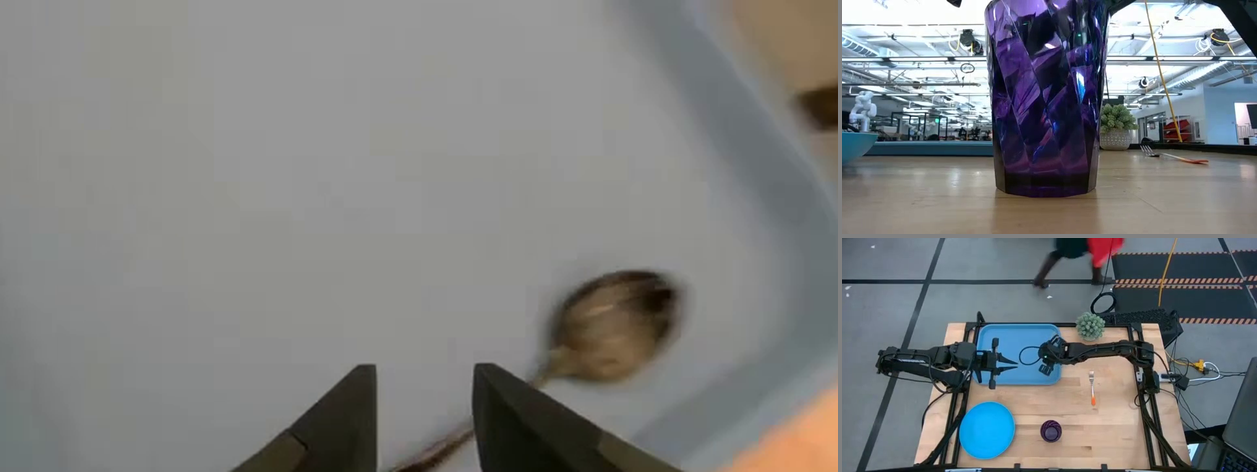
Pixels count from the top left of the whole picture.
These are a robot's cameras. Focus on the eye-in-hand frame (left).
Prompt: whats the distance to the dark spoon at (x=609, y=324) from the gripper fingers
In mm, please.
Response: About 124 mm from the dark spoon at (x=609, y=324).

